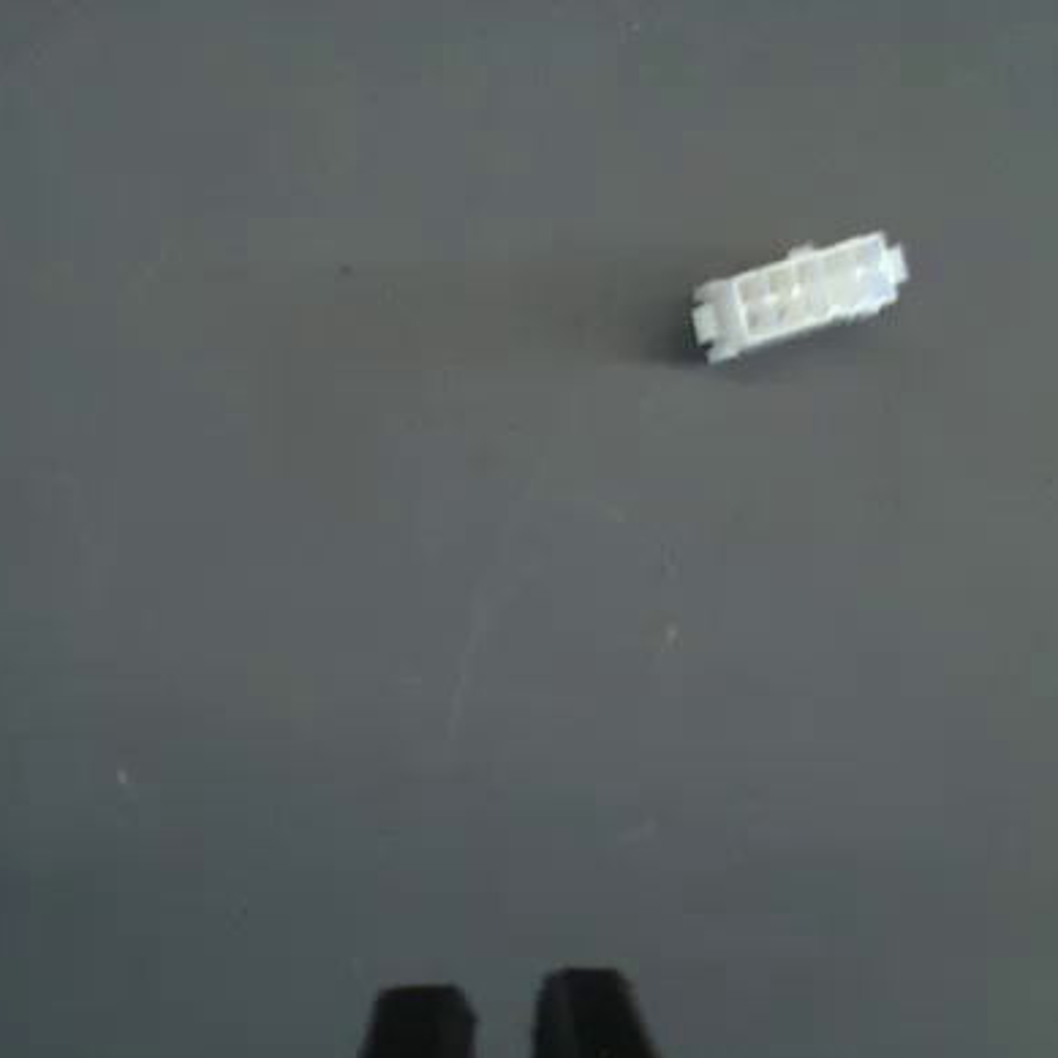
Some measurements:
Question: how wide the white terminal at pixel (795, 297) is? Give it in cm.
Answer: 1.1 centimetres.

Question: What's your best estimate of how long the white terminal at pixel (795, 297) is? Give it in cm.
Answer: 3.1 centimetres.

